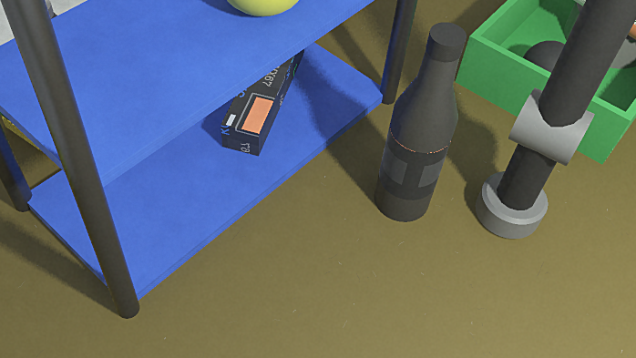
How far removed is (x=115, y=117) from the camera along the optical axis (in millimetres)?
518

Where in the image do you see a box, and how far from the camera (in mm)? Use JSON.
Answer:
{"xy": [257, 108], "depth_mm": 727}

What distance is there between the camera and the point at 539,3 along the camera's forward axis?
942mm

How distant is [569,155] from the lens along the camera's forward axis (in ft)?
1.945

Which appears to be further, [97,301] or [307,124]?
[307,124]

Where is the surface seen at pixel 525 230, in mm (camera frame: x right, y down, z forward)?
(213, 52, 692)

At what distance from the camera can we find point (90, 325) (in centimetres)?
61.7

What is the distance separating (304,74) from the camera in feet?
2.689

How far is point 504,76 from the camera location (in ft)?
2.600

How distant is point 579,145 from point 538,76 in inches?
3.80

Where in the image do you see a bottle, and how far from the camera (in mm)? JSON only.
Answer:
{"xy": [421, 129], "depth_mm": 600}

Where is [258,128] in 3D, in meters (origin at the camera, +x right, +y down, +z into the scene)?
(-0.063, -0.053, 0.709)

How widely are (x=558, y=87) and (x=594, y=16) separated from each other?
7.2 centimetres

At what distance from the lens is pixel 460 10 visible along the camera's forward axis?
3.072 ft

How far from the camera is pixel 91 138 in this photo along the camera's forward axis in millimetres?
503

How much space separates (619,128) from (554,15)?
26.8 cm

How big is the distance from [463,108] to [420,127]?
0.240 meters
